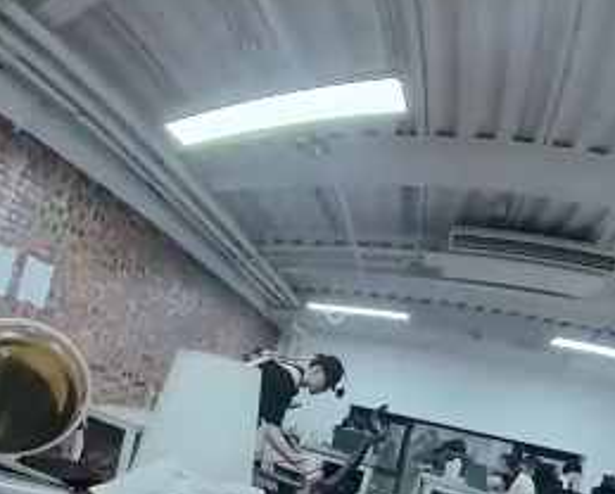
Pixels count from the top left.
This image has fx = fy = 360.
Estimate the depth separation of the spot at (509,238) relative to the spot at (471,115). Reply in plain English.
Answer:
From the camera, the spot at (509,238) is more distant than the spot at (471,115) by 2.1 ft.
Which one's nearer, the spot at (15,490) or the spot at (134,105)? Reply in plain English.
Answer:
Of the two, the spot at (15,490) and the spot at (134,105), the one nearest the camera is the spot at (15,490).
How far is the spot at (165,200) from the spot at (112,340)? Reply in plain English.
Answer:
Measured in 3D, the distance from the spot at (165,200) to the spot at (112,340) is 4.5 ft.
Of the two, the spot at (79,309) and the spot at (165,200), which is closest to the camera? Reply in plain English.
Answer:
Of the two, the spot at (79,309) and the spot at (165,200), the one nearest the camera is the spot at (79,309).
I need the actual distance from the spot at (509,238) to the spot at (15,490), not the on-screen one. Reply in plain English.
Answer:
Taking depth into account, the spot at (509,238) and the spot at (15,490) are 11.3 ft apart.
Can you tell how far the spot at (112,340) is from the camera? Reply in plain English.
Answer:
The depth at the spot at (112,340) is 8.3 ft.
